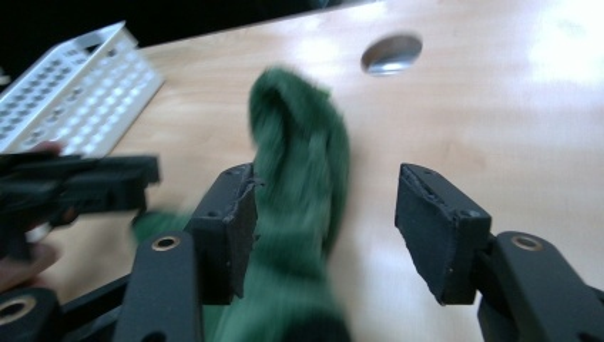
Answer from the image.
Say the depth of the garment at (299, 177). Round it.
Somewhere near 20 centimeters.
Tell me if the white basket at (73, 93) is beyond 70 centimeters from the camera. Yes or no?
no
For my depth test, please say which of the spot at (586, 56) and the spot at (241, 76) is the farther object.
The spot at (241, 76).
How far back from the lens is the spot at (325, 123)? Round it.
Roughly 20 centimeters.
What distance separates the spot at (128, 314) from the camera? Round it.
It's roughly 5 centimeters from the lens.
